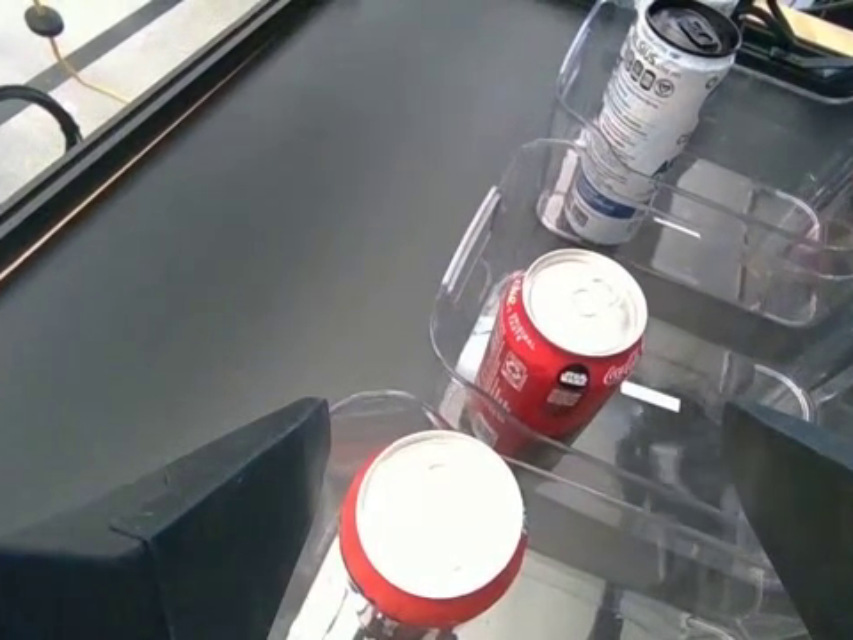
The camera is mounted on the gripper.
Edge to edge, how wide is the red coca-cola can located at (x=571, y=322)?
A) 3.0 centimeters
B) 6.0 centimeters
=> B
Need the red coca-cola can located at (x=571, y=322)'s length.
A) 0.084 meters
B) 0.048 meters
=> A
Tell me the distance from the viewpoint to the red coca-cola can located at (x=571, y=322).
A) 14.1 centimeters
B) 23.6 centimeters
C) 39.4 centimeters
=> B
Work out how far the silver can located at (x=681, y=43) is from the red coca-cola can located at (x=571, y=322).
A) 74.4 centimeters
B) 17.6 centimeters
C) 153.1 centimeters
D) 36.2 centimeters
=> B
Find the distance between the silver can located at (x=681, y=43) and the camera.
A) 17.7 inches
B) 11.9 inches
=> B
